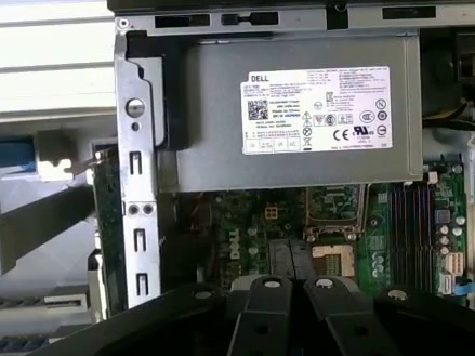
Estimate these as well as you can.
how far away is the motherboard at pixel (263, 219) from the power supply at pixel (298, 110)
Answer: 0.169 metres
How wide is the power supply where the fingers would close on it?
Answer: 0.078 metres
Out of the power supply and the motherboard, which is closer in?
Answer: The power supply
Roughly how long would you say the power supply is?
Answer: 0.121 metres
